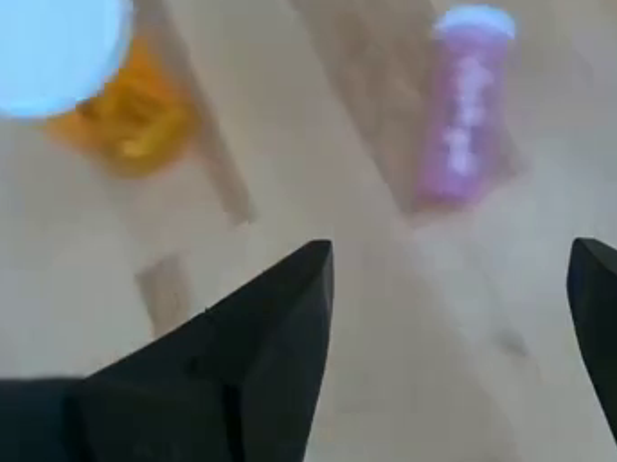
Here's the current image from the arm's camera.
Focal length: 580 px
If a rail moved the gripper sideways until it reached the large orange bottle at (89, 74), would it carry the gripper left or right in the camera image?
left
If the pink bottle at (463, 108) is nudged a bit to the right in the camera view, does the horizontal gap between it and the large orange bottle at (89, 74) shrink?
no
